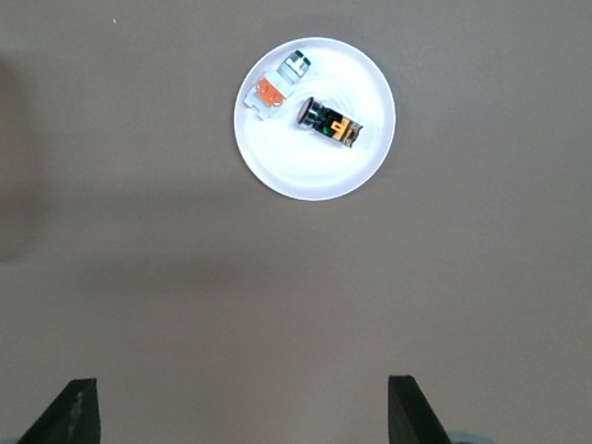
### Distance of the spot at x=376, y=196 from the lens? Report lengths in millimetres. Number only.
597

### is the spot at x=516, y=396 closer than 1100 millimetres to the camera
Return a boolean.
true

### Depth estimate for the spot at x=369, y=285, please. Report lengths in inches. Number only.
24.4

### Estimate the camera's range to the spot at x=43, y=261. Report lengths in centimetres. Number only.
60.4

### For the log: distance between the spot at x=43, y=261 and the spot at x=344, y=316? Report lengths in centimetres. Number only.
38.3

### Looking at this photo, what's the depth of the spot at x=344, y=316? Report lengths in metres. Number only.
0.626

